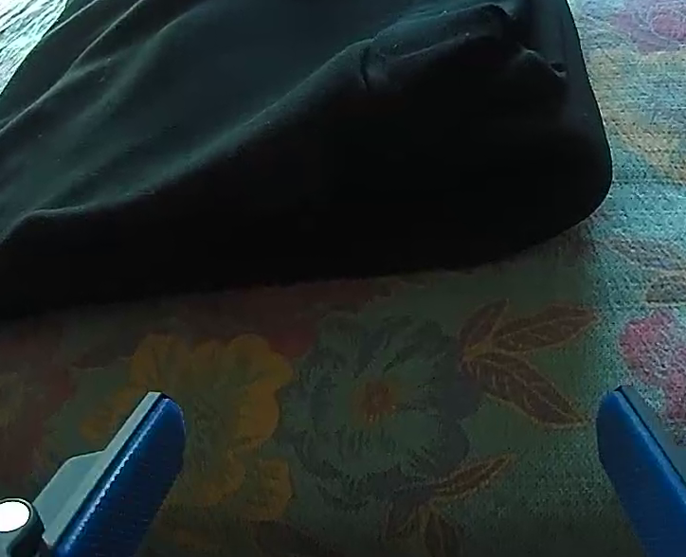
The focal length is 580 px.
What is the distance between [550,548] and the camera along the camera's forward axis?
122 millimetres

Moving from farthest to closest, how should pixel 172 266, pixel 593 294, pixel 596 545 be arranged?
pixel 172 266, pixel 593 294, pixel 596 545

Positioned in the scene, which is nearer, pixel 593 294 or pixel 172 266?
pixel 593 294

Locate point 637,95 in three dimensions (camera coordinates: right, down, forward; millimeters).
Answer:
(110, -68, 191)

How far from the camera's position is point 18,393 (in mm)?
211

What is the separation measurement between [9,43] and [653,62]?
58.8 cm

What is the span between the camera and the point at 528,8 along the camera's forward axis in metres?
0.166

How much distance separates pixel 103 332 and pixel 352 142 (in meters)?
0.122

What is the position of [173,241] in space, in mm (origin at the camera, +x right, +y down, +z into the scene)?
(-58, -12, 193)

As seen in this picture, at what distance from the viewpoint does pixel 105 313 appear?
218mm

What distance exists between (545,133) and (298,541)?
0.437 ft

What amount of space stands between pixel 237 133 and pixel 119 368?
0.309 ft

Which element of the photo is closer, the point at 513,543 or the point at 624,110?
the point at 513,543

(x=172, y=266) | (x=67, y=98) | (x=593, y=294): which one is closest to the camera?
(x=593, y=294)

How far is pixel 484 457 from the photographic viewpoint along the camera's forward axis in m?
0.142

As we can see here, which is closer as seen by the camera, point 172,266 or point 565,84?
point 565,84

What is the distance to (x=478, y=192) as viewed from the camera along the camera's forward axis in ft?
0.560

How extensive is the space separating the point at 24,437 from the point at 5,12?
0.659 meters

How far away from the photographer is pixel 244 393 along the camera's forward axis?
17.7cm

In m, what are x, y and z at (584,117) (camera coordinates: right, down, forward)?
(0.071, -0.047, 0.157)

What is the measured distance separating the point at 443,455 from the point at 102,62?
240mm

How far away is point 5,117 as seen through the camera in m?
0.298

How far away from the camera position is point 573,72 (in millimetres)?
161
